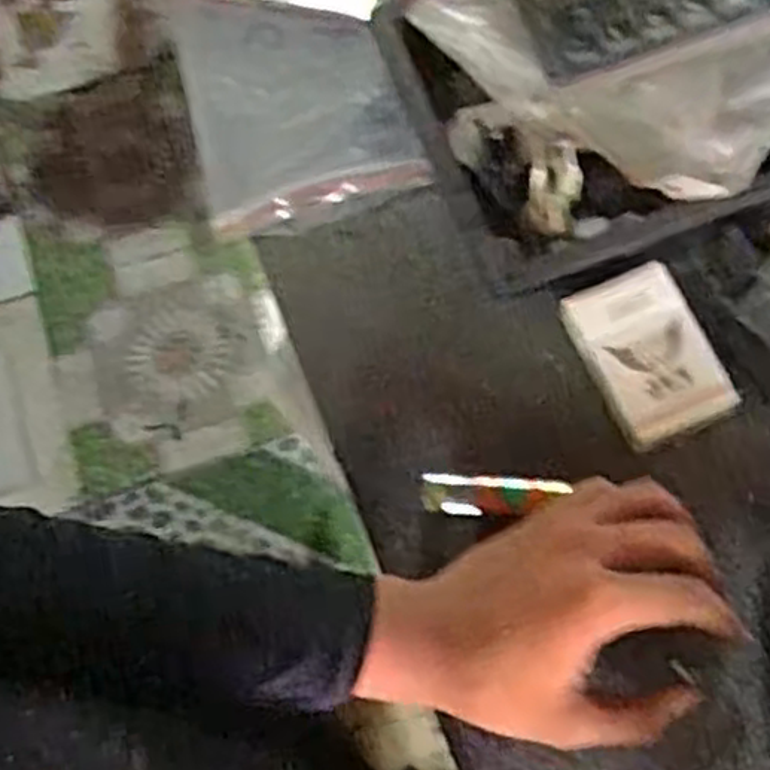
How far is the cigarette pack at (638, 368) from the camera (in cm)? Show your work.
Edges: (607, 281), (693, 434)
Physical size: about 9.6 cm
Apparent size = sqrt((693 - 607)^2 + (434 - 281)^2) = 176 px
Focal length: about 1010 px
Depth = focal length * physical size / apparent size = 1010 * 9.6 / 176 = 55.1 cm
